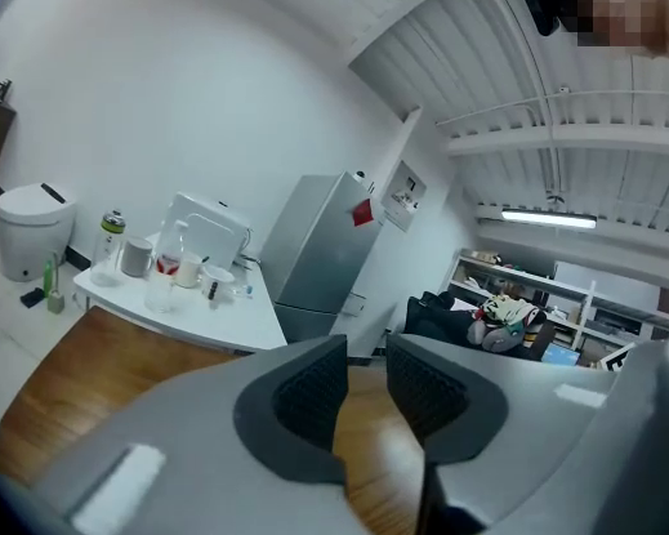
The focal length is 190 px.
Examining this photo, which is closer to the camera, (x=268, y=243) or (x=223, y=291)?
(x=223, y=291)

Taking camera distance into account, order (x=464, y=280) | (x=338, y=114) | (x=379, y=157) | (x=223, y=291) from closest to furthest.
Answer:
(x=223, y=291) → (x=338, y=114) → (x=379, y=157) → (x=464, y=280)

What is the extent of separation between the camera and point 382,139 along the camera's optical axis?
171.7 centimetres

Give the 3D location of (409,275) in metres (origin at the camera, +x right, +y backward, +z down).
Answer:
(0.875, -2.186, 0.103)

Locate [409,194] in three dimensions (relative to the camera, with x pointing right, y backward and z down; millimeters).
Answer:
(774, -1836, -766)

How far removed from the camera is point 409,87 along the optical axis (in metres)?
1.436

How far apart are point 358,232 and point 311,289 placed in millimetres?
475

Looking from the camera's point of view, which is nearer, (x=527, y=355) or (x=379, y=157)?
(x=527, y=355)

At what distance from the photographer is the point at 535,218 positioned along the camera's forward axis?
1.601 meters

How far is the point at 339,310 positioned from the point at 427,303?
102.9 cm

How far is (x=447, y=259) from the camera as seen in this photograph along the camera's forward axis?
2723 mm

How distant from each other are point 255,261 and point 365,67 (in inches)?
85.15

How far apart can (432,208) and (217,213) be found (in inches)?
85.80

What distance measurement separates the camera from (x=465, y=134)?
1.678 meters

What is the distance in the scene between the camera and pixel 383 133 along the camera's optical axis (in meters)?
1.703

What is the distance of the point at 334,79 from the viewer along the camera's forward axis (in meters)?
1.331

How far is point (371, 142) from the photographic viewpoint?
1.676 meters

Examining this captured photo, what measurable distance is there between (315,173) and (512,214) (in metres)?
2.525

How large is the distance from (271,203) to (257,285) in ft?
2.618

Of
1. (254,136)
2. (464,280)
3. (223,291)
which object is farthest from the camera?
(464,280)

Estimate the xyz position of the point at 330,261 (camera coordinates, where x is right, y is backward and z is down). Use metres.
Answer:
(-0.024, -1.200, -0.039)

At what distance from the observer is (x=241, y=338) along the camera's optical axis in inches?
20.60

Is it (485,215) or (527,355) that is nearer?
(527,355)
